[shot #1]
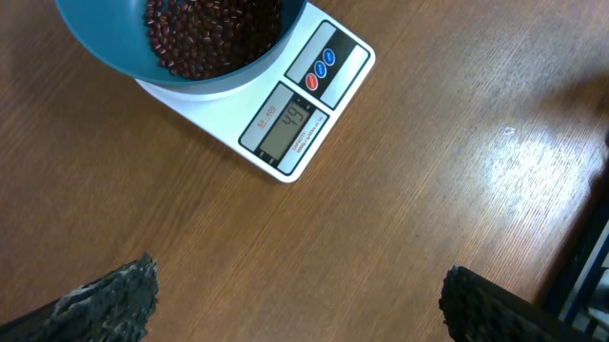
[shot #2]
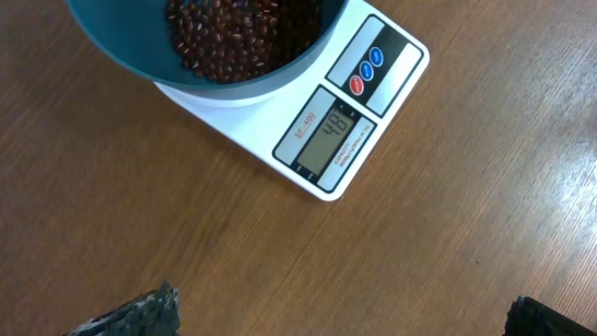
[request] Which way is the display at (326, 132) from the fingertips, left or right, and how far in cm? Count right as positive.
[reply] -1.7
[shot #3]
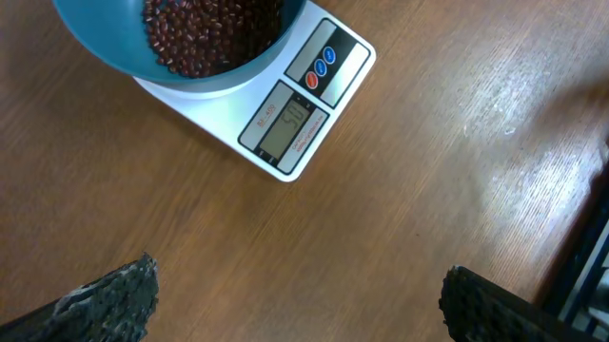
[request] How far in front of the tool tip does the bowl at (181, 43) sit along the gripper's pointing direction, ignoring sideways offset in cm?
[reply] 20.2
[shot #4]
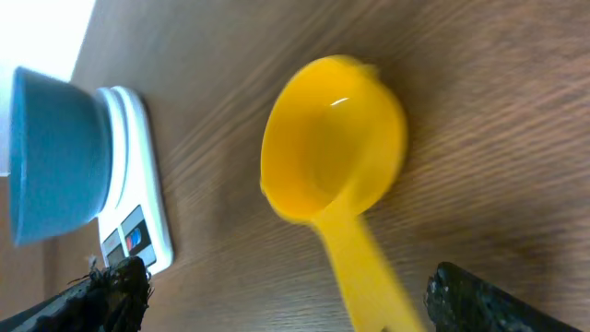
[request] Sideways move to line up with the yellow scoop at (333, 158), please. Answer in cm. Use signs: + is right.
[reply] 2.0
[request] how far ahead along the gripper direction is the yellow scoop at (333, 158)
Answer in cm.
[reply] 6.3
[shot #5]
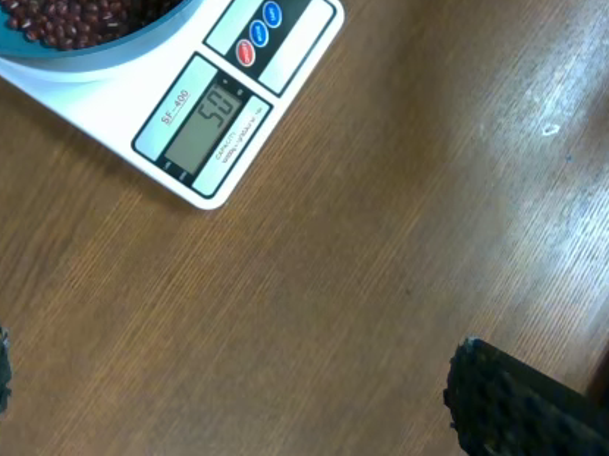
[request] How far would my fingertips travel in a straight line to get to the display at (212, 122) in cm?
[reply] 19.7
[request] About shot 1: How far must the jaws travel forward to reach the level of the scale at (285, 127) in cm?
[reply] 19.6
